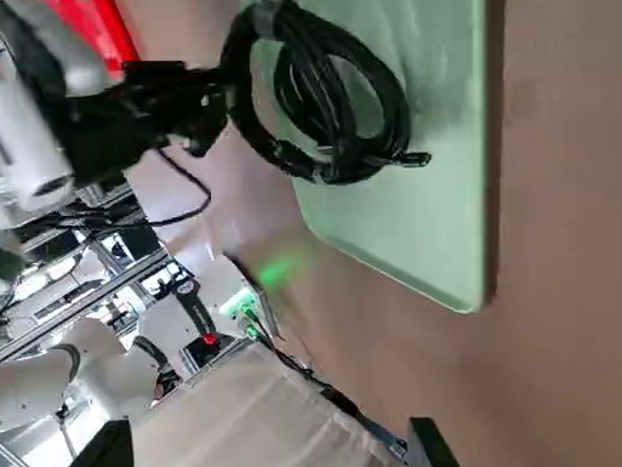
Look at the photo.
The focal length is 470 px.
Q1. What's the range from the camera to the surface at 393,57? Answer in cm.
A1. About 37.4 cm

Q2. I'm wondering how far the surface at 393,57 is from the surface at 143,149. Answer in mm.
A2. About 204 mm

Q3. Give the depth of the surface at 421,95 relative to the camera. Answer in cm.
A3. About 37.3 cm

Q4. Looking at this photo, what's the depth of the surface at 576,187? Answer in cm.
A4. About 31.4 cm

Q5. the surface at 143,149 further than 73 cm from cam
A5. Nope

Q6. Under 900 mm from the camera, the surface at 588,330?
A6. Yep

